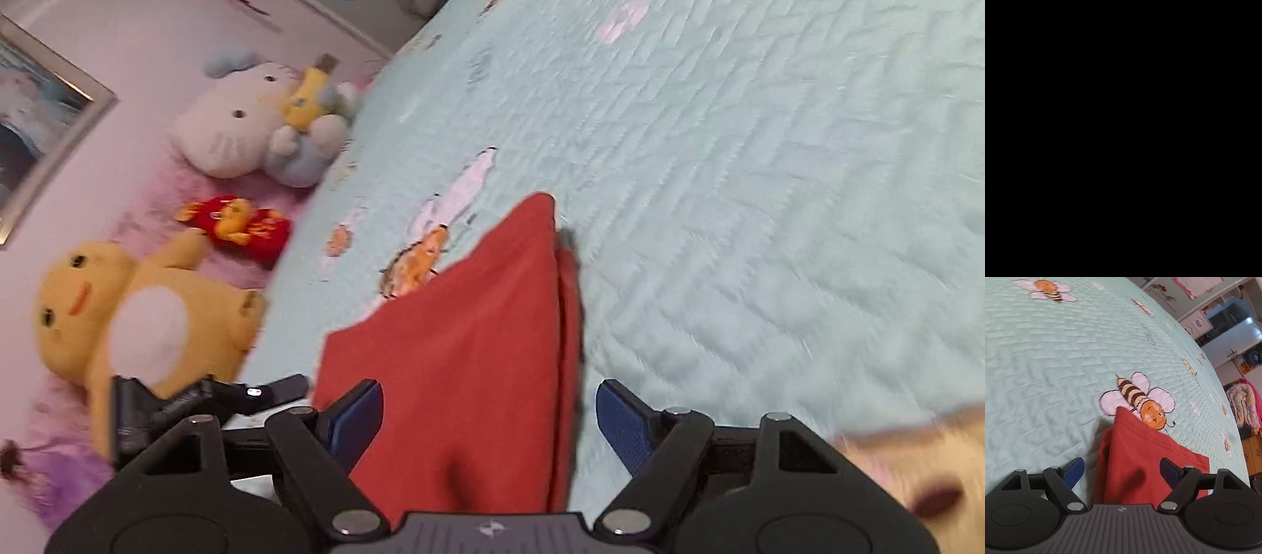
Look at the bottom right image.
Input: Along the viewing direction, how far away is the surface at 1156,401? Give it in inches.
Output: 11.2 inches
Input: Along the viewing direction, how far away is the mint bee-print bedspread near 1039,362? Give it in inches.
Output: 5.9 inches
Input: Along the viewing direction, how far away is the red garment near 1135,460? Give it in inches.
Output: 6.4 inches
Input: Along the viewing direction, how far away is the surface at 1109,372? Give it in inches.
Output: 8.9 inches
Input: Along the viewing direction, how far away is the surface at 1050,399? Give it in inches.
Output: 5.7 inches
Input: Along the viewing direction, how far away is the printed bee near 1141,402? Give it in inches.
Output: 9.8 inches
